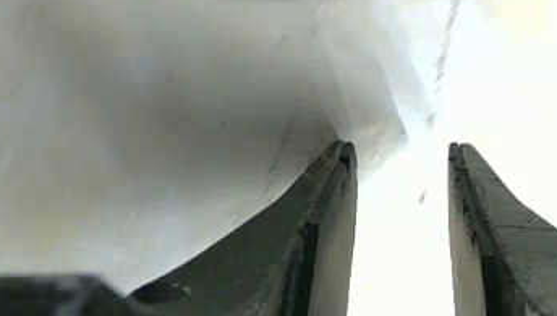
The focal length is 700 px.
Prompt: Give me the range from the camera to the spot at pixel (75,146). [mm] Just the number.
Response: 132

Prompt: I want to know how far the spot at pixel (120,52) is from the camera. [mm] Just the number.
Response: 127

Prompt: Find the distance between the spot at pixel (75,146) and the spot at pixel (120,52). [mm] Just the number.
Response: 19

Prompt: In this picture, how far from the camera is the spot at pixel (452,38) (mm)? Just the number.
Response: 153

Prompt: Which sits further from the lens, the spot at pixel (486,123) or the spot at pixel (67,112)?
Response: spot at pixel (486,123)

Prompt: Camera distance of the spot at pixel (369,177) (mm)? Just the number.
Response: 163

